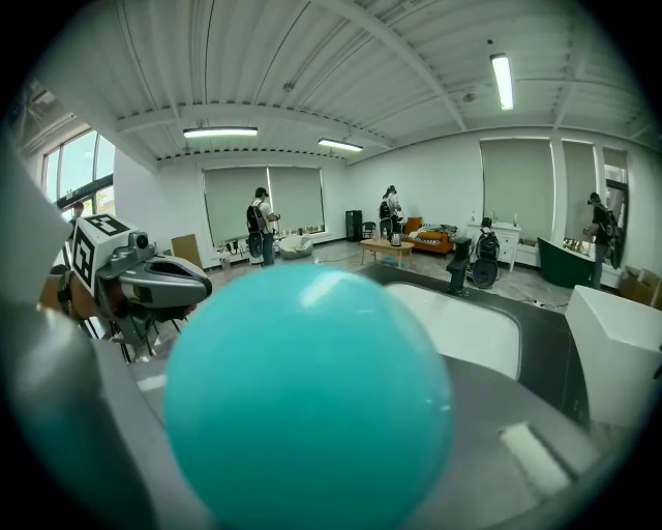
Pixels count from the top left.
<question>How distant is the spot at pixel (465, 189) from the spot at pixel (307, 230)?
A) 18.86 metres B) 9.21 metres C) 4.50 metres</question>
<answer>C</answer>
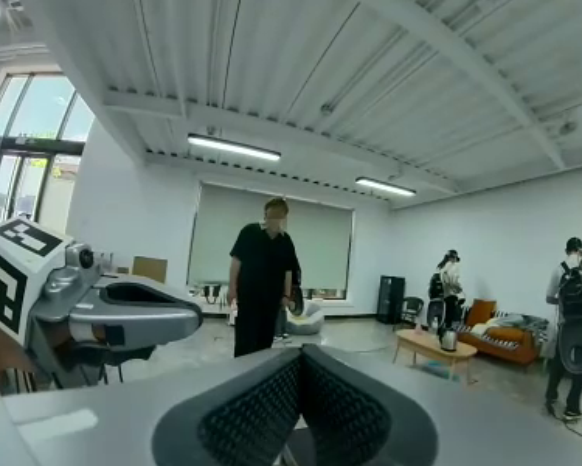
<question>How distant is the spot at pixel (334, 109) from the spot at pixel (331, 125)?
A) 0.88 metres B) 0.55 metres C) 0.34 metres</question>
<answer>C</answer>
